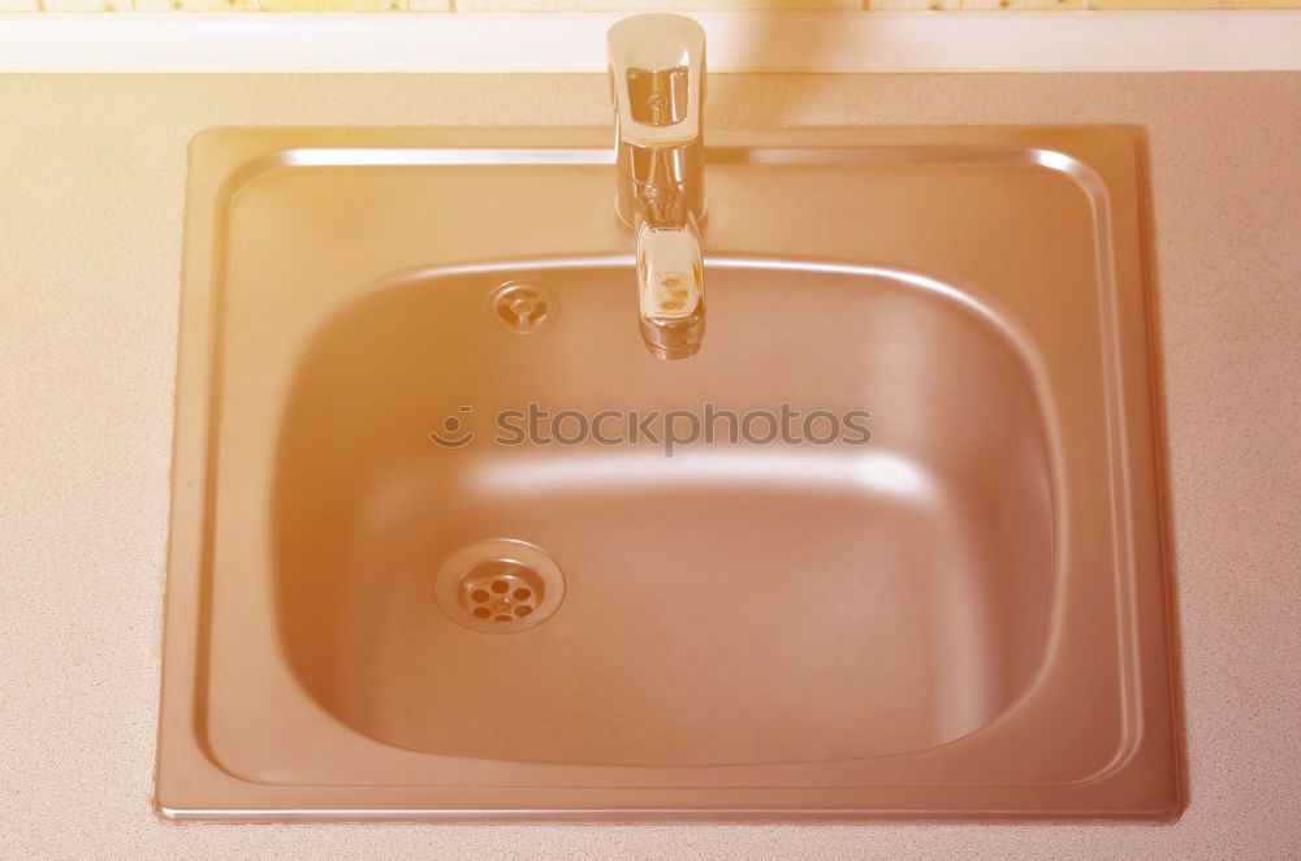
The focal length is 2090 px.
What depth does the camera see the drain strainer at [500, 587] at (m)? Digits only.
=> 1.244
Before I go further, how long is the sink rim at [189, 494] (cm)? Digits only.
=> 51.8
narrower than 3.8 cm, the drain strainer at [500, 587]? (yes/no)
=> No.
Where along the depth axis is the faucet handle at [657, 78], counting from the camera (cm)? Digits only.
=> 107.7
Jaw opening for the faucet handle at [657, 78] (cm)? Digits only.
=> 4.8
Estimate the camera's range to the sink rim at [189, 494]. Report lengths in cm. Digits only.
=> 109.4
